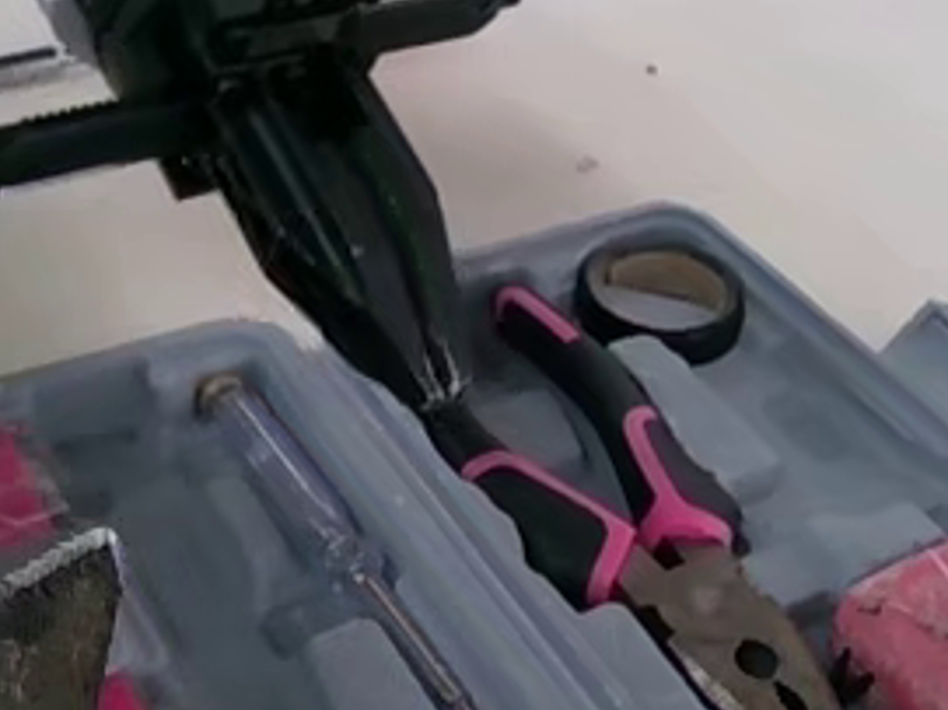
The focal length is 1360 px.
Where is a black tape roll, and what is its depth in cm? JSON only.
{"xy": [620, 278], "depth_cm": 36.5}
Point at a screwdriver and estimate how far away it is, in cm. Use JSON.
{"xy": [309, 505], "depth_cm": 29.8}
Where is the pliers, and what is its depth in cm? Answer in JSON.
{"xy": [666, 561], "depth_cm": 29.2}
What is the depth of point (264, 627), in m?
0.279
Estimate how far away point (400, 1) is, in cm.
26.3
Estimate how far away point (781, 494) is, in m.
0.314
